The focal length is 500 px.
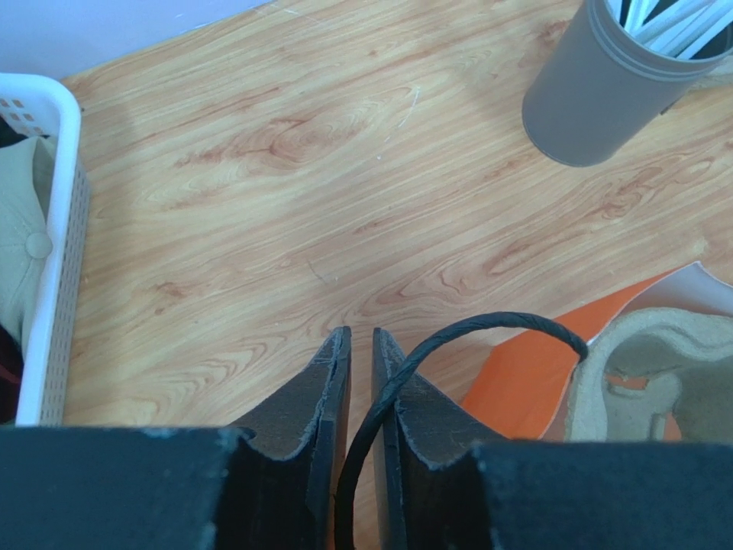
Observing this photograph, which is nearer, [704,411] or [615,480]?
[615,480]

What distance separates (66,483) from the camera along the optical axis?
3.0 cm

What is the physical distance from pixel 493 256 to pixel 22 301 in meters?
0.366

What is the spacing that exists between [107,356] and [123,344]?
0.053 ft

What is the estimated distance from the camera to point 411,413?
8.3cm

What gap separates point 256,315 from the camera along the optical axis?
43.2cm

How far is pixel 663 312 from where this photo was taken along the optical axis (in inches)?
7.46

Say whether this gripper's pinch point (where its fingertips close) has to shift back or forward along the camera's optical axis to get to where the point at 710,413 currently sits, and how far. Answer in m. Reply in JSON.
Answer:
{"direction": "forward", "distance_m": 0.067}

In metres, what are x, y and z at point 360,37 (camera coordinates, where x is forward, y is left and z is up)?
(0.501, 0.006, 0.239)

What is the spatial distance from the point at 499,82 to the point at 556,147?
0.299 ft

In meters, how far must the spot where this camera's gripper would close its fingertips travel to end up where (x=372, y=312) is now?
0.289

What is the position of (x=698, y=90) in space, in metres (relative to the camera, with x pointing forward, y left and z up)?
(0.508, -0.340, 0.189)

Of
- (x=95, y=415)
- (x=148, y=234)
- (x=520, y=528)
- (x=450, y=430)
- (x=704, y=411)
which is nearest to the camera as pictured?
(x=520, y=528)

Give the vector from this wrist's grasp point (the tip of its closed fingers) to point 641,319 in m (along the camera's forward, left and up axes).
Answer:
(0.039, -0.106, 0.003)

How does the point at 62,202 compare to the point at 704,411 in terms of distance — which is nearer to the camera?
the point at 704,411

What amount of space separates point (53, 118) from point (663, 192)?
0.536 m

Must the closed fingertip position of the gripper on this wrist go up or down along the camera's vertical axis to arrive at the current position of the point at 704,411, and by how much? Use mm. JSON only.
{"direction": "down", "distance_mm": 40}

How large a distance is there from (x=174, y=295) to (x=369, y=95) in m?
0.263

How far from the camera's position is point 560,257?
0.458m

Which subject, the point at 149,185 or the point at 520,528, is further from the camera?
the point at 149,185

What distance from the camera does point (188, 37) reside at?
1.610ft

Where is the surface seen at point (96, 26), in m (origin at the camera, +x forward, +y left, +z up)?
(0.441, 0.243, 0.223)

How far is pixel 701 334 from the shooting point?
19.1 centimetres

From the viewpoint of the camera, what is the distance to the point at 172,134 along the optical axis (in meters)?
0.466

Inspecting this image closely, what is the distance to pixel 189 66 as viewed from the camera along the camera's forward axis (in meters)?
0.483

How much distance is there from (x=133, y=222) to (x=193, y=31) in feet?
0.672

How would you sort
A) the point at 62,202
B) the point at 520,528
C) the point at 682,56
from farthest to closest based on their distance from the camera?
the point at 682,56 → the point at 62,202 → the point at 520,528
